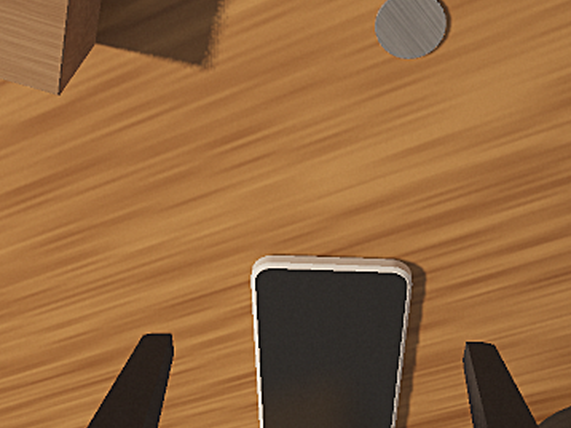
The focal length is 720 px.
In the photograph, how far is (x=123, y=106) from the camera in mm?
287

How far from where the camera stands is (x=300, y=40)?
26.5cm

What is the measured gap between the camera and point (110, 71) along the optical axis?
0.914ft

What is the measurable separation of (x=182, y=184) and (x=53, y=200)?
5.8cm

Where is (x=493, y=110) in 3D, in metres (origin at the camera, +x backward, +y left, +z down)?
(-0.275, -0.080, -0.040)

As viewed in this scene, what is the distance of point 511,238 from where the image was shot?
311 mm

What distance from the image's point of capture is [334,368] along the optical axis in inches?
14.07

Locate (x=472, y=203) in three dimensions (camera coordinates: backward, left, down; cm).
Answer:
(-30.2, -7.9, -0.4)

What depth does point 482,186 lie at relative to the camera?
296mm

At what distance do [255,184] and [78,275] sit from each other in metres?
0.102

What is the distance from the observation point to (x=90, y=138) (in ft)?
0.976

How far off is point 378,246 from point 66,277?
5.79 inches

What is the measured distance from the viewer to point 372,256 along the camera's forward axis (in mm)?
323
